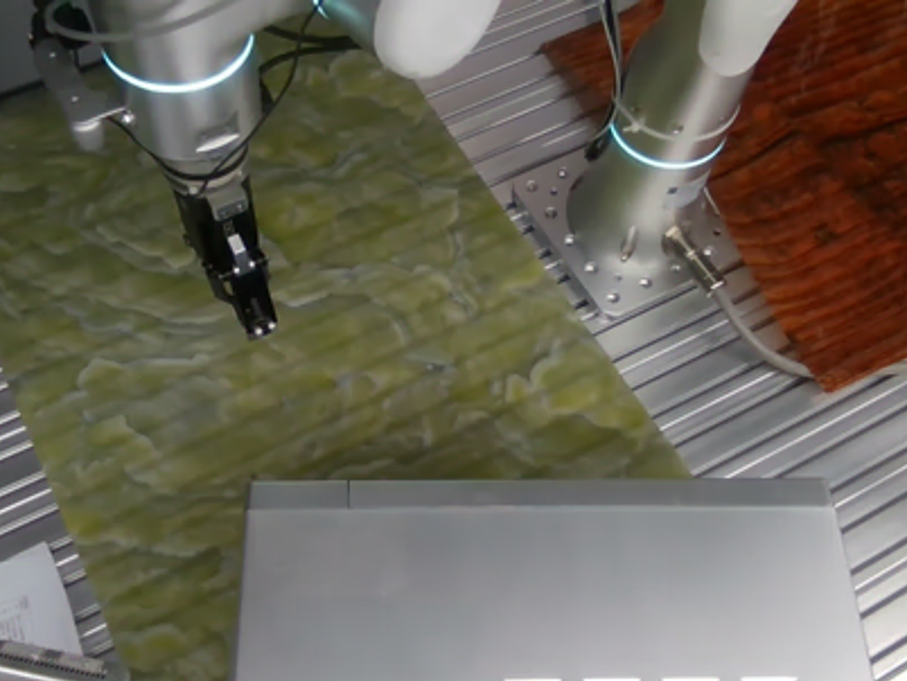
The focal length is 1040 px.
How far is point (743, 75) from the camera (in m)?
0.988
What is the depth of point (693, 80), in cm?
97.7
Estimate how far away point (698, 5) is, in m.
0.900
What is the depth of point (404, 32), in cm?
61.5
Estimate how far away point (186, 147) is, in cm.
72.6
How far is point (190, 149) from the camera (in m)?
0.728
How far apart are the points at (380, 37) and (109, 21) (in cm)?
16.7
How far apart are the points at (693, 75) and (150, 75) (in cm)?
53.8
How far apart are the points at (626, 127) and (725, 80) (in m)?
0.123
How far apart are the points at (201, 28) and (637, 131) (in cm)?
55.8
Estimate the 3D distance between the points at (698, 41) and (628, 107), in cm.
12.8
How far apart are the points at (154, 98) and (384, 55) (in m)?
0.166
